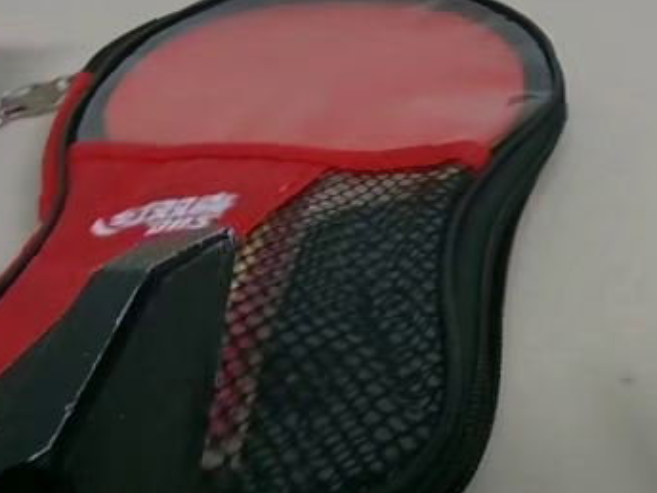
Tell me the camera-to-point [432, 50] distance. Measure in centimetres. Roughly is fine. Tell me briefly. 28 cm.
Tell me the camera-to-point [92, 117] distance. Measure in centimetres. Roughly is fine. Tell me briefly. 24 cm.
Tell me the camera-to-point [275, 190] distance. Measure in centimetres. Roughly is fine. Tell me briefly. 20 cm.
